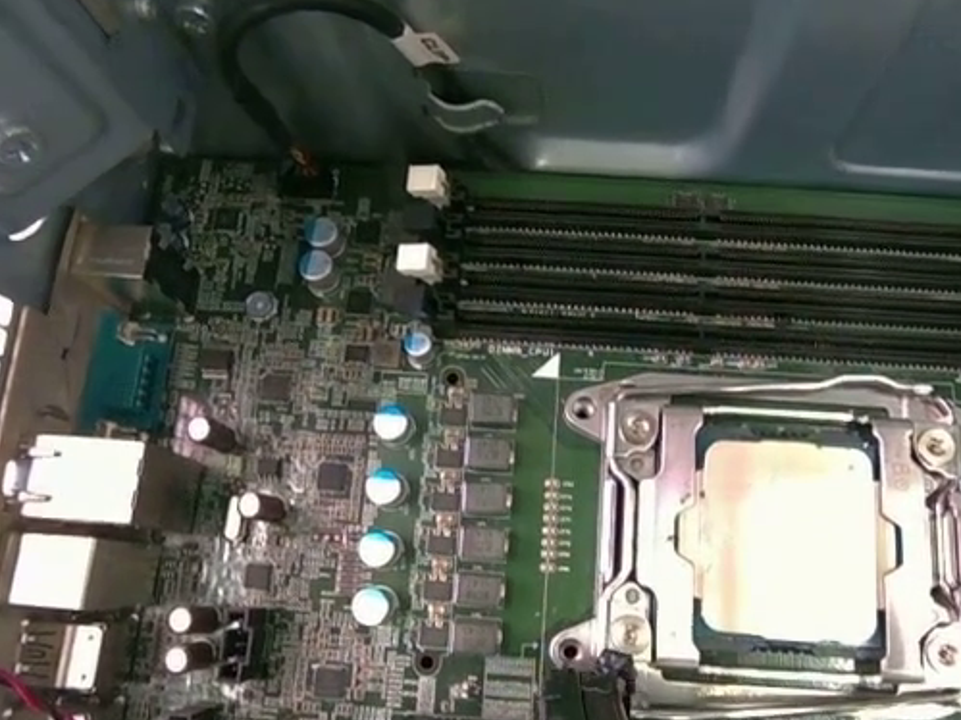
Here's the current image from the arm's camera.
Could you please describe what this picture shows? It shows the inside of a computer case, with a green motherboard holding a processor in a metal-framed socket, a row of long black memory slots, and various capacitors and ports.
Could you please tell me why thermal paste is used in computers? It fills tiny gaps between a chip and its cooler so that heat transfers better.
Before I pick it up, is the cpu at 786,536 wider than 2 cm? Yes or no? yes
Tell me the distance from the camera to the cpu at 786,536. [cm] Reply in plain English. Roughly 17.1 cm from the viewpoint.
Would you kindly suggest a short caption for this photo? Computer motherboard inside its case
